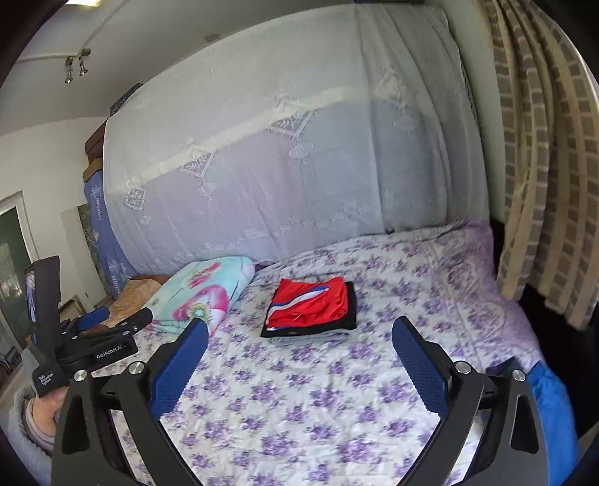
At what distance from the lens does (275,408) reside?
0.453m

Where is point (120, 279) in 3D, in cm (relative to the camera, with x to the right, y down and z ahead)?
(-137.8, 18.3, 135.8)

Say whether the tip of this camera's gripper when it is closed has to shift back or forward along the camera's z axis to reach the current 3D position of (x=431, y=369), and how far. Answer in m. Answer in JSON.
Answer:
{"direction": "back", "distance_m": 0.053}

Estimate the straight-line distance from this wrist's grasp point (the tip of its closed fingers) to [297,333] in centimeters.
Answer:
54.2

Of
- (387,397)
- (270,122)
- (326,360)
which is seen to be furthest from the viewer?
(270,122)

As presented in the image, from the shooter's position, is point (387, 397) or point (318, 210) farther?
point (318, 210)

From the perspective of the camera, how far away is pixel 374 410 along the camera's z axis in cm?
39.3

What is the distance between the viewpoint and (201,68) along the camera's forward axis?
70.4 centimetres

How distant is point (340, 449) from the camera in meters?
0.328

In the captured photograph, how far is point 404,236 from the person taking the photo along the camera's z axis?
2.582 ft

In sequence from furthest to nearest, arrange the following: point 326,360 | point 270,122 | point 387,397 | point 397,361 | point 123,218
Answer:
point 123,218 > point 270,122 > point 326,360 > point 397,361 > point 387,397

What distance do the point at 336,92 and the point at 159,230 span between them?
1055 millimetres

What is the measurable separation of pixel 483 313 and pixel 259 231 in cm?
89.7

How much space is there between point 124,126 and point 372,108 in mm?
1262

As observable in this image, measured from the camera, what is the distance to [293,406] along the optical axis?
0.448 m

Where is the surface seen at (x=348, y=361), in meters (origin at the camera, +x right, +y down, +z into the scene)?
(0.123, 0.275, 0.545)

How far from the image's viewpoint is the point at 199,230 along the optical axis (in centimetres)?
101.8

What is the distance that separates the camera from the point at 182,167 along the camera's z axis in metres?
0.897

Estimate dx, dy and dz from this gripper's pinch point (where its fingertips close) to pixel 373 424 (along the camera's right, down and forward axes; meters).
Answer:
(0.146, 0.311, 0.232)

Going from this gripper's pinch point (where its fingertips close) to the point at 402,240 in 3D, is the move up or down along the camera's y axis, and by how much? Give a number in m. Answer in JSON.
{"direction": "up", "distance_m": 0.088}

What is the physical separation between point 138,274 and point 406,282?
4.713ft

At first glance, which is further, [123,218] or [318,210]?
[123,218]

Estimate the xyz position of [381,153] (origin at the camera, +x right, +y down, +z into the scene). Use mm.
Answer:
(271, -345, 695)

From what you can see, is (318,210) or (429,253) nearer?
(429,253)

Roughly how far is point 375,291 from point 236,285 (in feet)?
1.764

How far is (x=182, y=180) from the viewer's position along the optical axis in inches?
36.21

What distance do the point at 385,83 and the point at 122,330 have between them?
935mm
